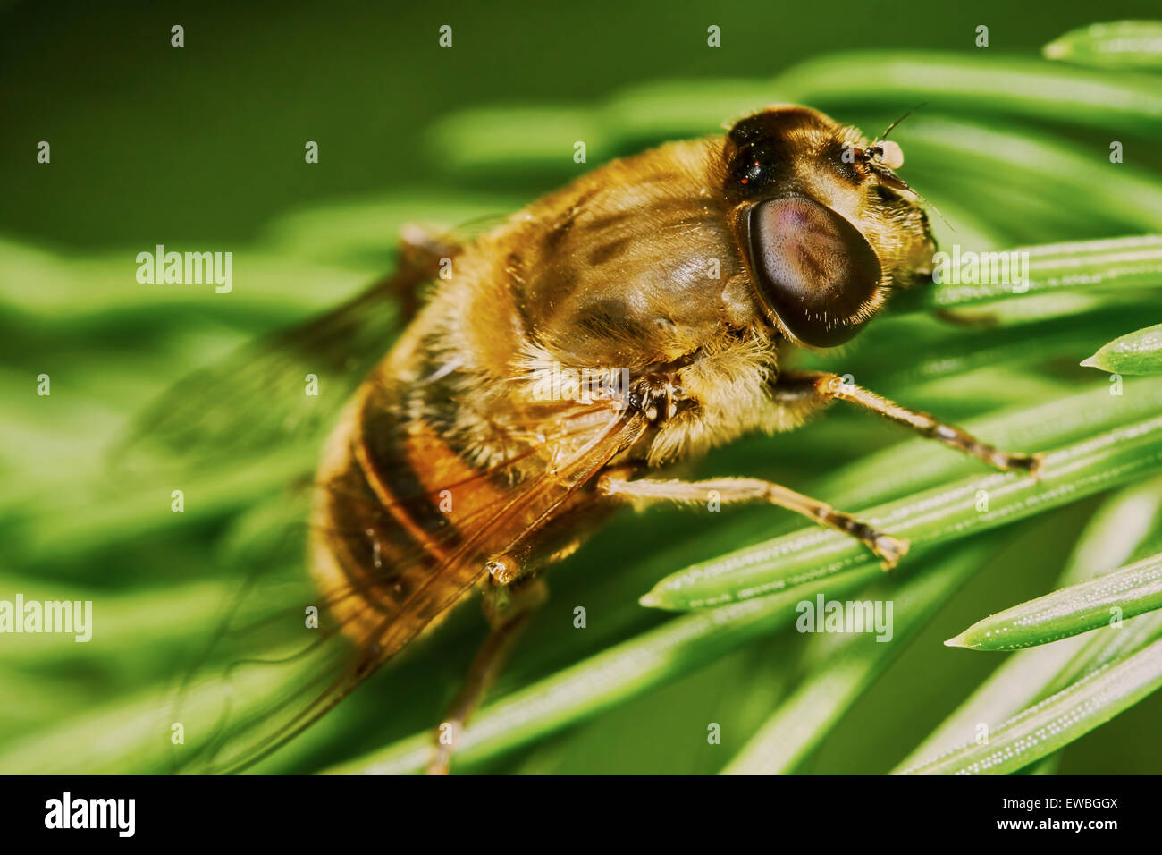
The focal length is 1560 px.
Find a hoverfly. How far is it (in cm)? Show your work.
Location: (585, 448)
Endpoints: (187, 692), (898, 162)
Size in the image = √((898 − 187)² + (692 − 162)²) = 887 px
Actual size ≈ 1.4 cm
Depth = focal length × actual size ÷ size in the image = 1560 × 1.4 ÷ 887 = 2.5 cm
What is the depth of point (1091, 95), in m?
0.023
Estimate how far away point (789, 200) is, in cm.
2.5
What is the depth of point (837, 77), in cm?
2.5
